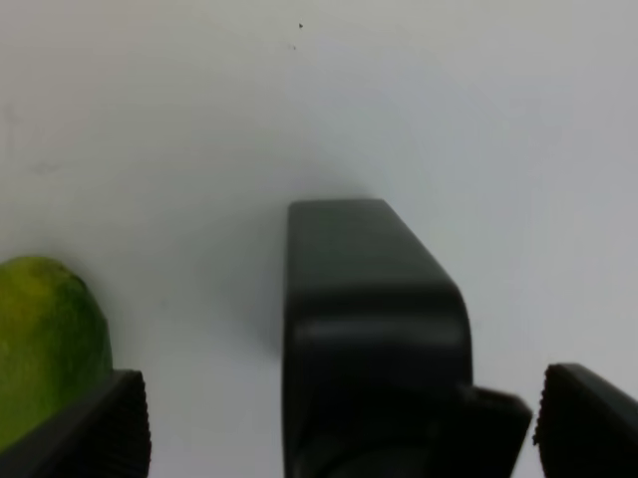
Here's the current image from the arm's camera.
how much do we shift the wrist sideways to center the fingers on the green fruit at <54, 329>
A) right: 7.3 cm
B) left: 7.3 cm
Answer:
B
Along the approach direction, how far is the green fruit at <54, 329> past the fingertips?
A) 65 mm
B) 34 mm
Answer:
B
